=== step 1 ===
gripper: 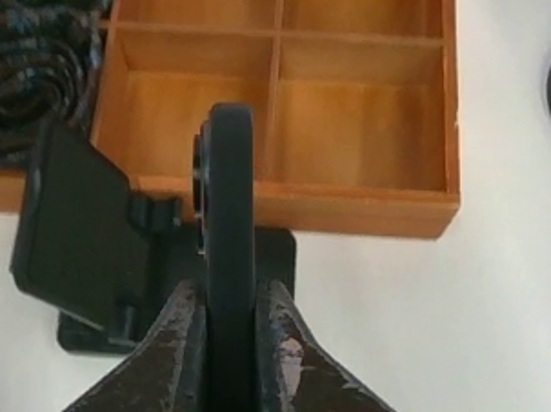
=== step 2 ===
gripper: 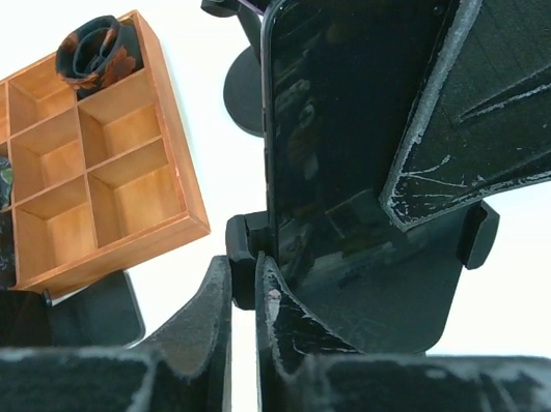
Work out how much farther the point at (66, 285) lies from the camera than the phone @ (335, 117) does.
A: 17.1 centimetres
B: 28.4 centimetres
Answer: B
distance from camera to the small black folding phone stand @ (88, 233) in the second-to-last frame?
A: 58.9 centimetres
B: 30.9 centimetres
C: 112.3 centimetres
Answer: B
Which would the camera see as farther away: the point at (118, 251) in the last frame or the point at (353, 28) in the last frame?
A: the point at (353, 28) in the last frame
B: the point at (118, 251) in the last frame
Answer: B
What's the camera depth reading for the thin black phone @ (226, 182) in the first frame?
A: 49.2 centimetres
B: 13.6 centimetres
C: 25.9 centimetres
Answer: B
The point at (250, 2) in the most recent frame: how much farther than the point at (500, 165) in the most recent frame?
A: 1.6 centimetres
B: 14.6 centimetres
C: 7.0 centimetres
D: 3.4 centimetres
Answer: B
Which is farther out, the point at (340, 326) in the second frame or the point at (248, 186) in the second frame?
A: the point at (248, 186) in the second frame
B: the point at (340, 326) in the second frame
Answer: A
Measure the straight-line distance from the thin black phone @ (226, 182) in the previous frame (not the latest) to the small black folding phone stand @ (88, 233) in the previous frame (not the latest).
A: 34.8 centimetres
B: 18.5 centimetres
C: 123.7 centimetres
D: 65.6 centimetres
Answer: B
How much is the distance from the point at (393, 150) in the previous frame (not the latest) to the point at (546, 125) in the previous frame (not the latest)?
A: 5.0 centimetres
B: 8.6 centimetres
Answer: B
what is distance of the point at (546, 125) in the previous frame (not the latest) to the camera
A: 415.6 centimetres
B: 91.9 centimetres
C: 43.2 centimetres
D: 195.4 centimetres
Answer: C
